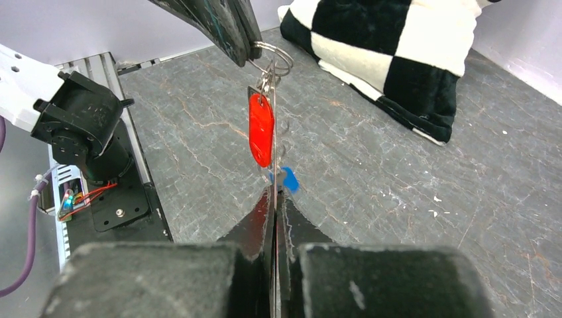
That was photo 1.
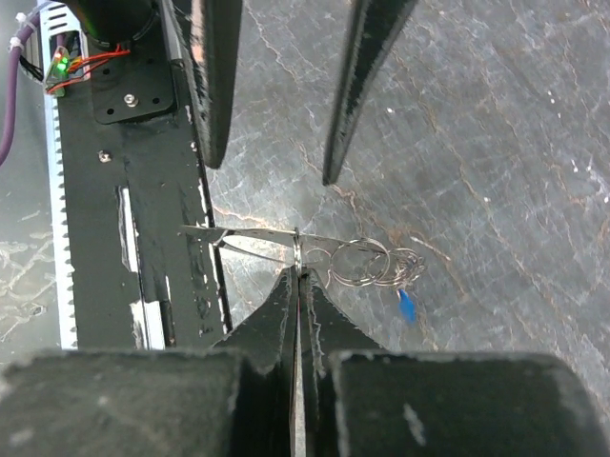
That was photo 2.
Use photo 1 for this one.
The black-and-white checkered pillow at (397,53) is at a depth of 446 mm.
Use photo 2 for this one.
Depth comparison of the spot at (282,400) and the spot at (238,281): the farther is the spot at (238,281).
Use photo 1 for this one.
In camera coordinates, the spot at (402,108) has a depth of 489 mm.
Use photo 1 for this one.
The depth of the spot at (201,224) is 384 mm.
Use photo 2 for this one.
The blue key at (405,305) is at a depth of 303 mm.
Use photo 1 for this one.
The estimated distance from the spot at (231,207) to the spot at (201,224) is 45 mm.
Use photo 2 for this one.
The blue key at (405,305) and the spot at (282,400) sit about 266 mm from each other.
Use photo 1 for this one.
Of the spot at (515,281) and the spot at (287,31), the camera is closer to the spot at (515,281).
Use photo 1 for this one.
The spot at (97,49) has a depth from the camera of 590 mm.
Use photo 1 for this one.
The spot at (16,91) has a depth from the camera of 278 mm.
